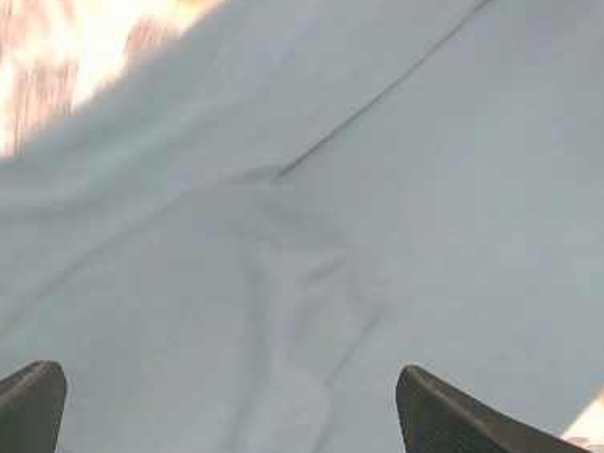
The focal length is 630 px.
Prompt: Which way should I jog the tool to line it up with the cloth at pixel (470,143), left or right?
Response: Right!

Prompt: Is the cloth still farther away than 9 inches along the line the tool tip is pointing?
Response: Yes.

